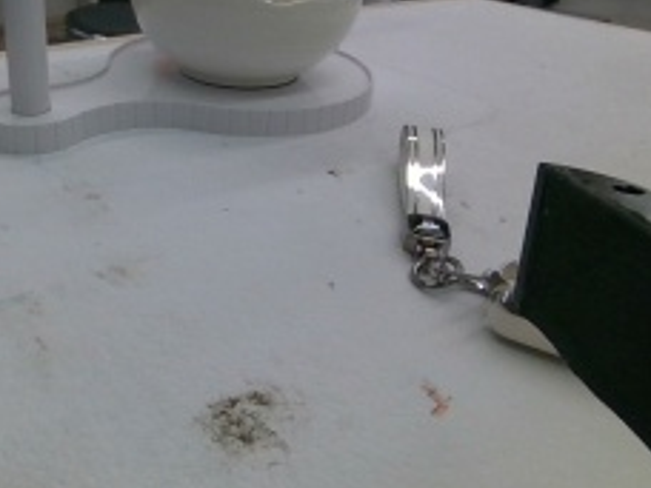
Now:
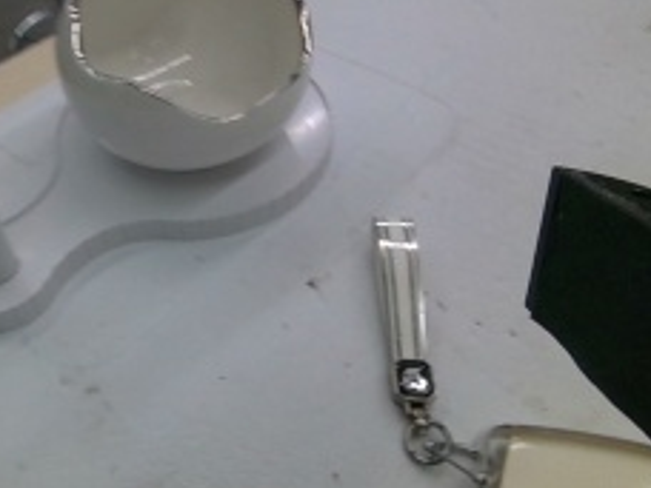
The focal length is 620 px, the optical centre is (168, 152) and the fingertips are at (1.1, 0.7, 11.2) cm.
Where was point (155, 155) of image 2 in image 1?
[203, 44]
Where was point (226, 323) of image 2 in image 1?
[241, 181]
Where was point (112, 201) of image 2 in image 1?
[151, 90]
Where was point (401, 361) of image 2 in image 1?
[416, 215]
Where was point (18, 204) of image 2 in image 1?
[63, 79]
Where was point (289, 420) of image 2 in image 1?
[290, 244]
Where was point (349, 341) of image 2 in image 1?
[363, 208]
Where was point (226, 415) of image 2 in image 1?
[225, 232]
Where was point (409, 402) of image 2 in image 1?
[421, 243]
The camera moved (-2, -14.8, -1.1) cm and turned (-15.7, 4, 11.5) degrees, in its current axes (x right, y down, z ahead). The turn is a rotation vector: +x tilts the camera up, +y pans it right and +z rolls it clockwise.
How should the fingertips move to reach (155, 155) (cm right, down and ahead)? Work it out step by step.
In image 1: (203, 44)
Lens distortion: small
With the camera's turn undone = (203, 44) rotated by (15.7, -4, -11.5) degrees = (118, -145)
Disparity in y = -145 - 155 = -300 px
Pixels from centre = -145 - 152 = -297 px
Depth = (focal length · move down - pixels from centre · move ahead) / disparity = (620 · (-14.8) - (-297) · (-1.1)) / (-300) = (-9176 - 326.7) / (-300) = -9502.7 / (-300) = 31.7 cm
Right of the camera = (x - centre x) · depth / focal length = (155 - 168) · 31.7 / 620 = -0.7 cm
Down from the camera = (y - centre y) · depth / focal length = (155 - 152) · 31.7 / 620 = 0.2 cm
Offset = (right, down, depth) - fingertips = (-0.7, 0.2, 31.7) - (1.1, 0.7, 11.2) = (-1.8, -0.5, 20.5) cm
Would closing now pinch that exact spot? no
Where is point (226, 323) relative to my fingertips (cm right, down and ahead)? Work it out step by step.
In image 1: (241, 181)
Lens distortion: small
With the camera's turn undone = (241, 181) rotated by (15.7, -4, -11.5) degrees = (186, -1)
Disparity in y = -1 - 323 = -324 px
Pixels from centre = -1 - 152 = -153 px
Depth = (focal length · move down - pixels from centre · move ahead) / disparity = (620 · (-14.8) - (-153) · (-1.1)) / (-324) = (-9176 - 168.3) / (-324) = -9344.3 / (-324) = 28.8 cm
Right of the camera = (x - centre x) · depth / focal length = (226 - 168) · 28.8 / 620 = 2.7 cm
Down from the camera = (y - centre y) · depth / focal length = (323 - 152) · 28.8 / 620 = 7.9 cm
Offset = (right, down, depth) - fingertips = (2.7, 7.9, 28.8) - (1.1, 0.7, 11.2) = (1.6, 7.2, 17.6) cm
Would closing now pinch that exact spot? no
